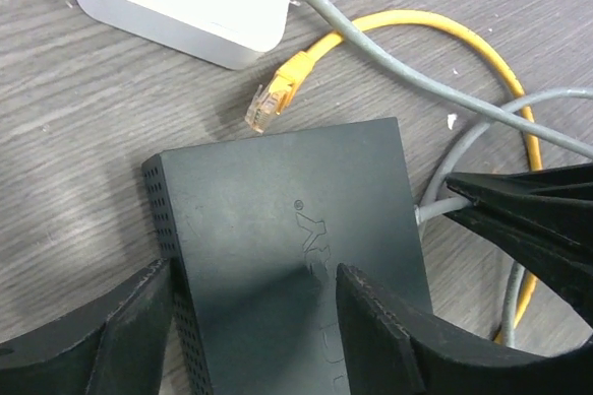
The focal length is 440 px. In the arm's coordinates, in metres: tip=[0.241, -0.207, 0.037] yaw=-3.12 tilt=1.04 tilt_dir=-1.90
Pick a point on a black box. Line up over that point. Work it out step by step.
Black box: pixel (289, 207)
Going straight down, the gripper lands at: (255, 272)
Gap right in the picture ≈ 0.009 m
Gap up in the picture ≈ 0.022 m
Picture right, in the arm's axes = (cos(yaw), sin(yaw)) = (cos(-3.12), sin(-3.12)) = (-1.000, -0.022)
Picture up, in the arm's axes = (-sin(yaw), cos(yaw)) = (0.022, -1.000)
Move = gap right × picture right + gap up × picture up = 0.009 × (-1.000, -0.022) + 0.022 × (0.022, -1.000) = (-0.009, -0.022) m
Goal = tip + move = (0.241, -0.207) + (-0.009, -0.022) = (0.232, -0.229) m
Length of the move = √((-0.009)² + (-0.022)²) = 0.024 m
Lined up to begin with (within 0.02 m)? 0.024 ≥ 0.02, so no
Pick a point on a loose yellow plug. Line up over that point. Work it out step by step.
Loose yellow plug: pixel (274, 89)
Going straight down, the gripper lands at: (255, 272)
Gap right in the picture ≈ 0.009 m
Gap up in the picture ≈ 0.067 m
Picture right, in the arm's axes = (cos(yaw), sin(yaw)) = (cos(-3.12), sin(-3.12)) = (-1.000, -0.022)
Picture up, in the arm's axes = (-sin(yaw), cos(yaw)) = (0.022, -1.000)
Move = gap right × picture right + gap up × picture up = 0.009 × (-1.000, -0.022) + 0.067 × (0.022, -1.000) = (-0.008, -0.067) m
Goal = tip + move = (0.241, -0.207) + (-0.008, -0.067) = (0.233, -0.274) m
Length of the move = √((-0.008)² + (-0.067)²) = 0.067 m
Lined up to begin with (within 0.02 m)? 0.067 ≥ 0.02, so no
